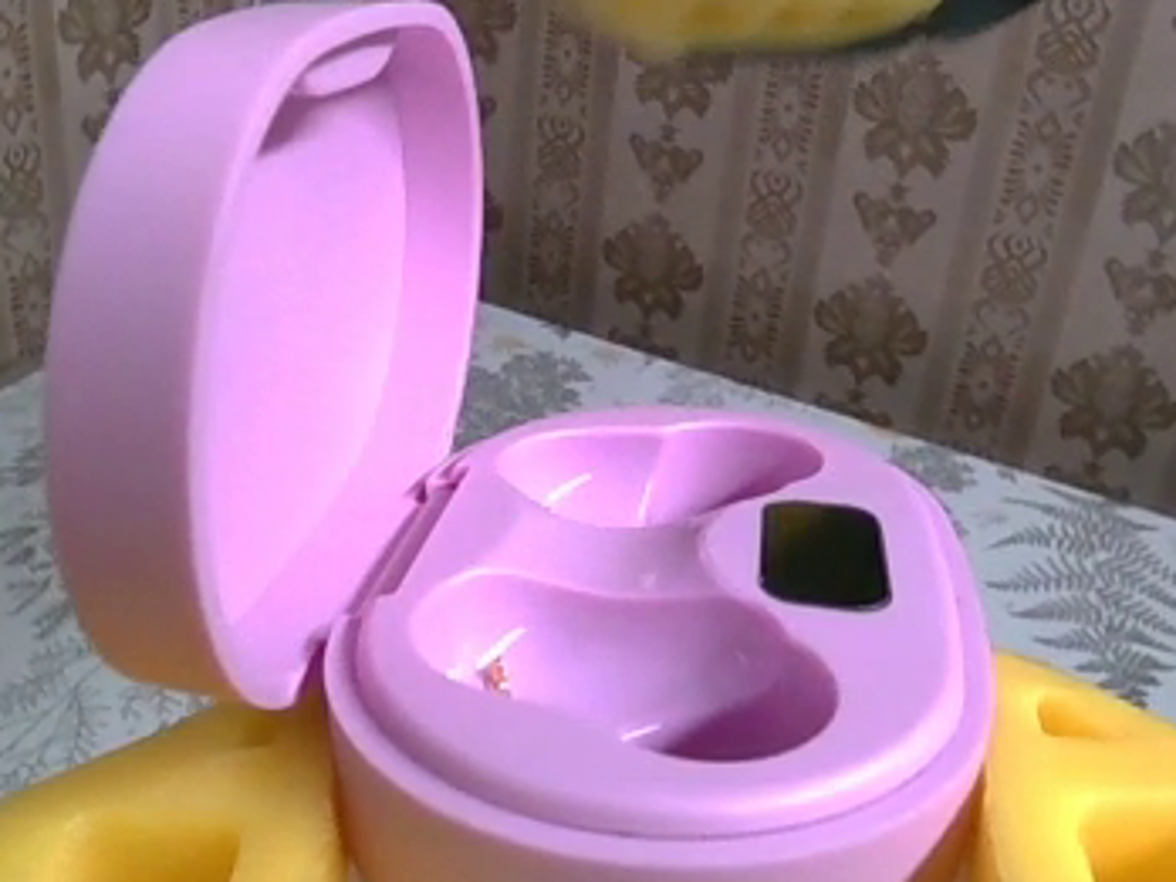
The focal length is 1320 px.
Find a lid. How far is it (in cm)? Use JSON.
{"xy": [299, 454], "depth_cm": 9.9}
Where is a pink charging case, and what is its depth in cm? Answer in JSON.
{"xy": [653, 664], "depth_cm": 8.3}
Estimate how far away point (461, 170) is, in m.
0.118
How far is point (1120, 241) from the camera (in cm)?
69.6
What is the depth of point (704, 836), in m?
0.068
